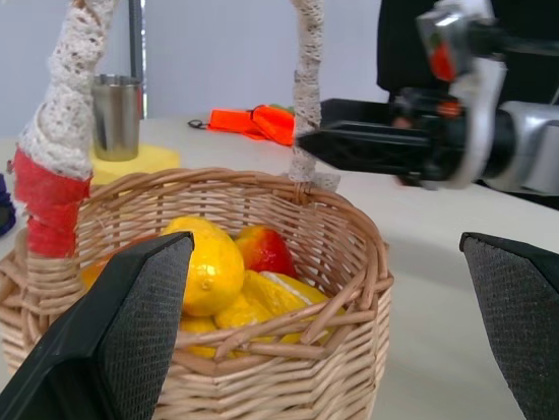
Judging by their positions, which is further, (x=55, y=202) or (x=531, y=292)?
(x=55, y=202)

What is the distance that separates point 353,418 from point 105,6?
20.5 cm

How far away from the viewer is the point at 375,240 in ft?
0.685

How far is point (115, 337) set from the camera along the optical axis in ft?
0.205

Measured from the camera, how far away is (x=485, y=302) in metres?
0.090

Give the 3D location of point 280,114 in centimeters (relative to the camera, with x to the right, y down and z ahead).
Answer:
(0.1, -18.6, 78.6)

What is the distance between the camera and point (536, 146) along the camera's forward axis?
0.763 feet

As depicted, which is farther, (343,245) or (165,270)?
(343,245)

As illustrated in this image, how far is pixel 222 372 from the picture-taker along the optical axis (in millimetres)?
142

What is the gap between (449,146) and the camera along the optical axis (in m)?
0.227

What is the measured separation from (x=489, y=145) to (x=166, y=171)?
218 millimetres

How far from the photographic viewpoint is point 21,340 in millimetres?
160

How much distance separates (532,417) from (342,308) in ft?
0.334

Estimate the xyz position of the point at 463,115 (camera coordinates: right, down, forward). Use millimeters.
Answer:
(108, -55, 231)

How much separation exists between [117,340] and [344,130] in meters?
0.181

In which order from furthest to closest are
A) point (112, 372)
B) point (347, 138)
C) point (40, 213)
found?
1. point (347, 138)
2. point (40, 213)
3. point (112, 372)

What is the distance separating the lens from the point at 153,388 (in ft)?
0.247

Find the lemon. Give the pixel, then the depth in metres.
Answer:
(211, 268), 0.231 metres
